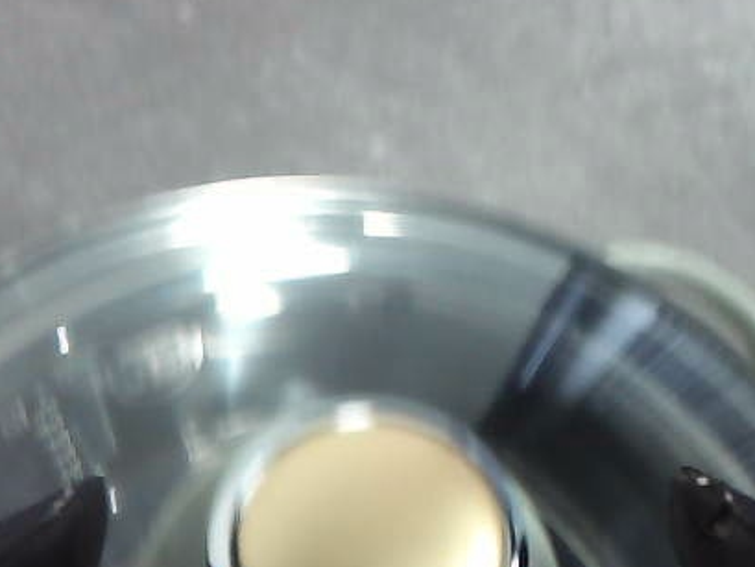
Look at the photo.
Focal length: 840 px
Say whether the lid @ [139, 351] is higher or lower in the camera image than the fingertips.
higher
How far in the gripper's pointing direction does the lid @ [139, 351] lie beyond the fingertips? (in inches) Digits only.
3.4
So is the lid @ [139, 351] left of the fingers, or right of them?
left
